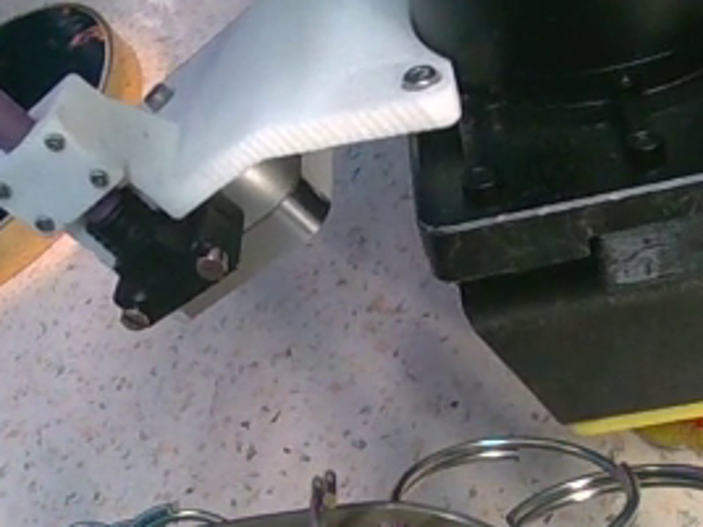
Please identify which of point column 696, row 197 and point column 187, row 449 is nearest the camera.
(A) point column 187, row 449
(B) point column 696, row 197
B
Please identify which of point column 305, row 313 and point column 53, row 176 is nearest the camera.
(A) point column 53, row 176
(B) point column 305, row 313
A
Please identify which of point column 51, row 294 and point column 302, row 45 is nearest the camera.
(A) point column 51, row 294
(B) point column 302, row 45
B
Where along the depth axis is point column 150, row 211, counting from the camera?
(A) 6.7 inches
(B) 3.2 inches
A
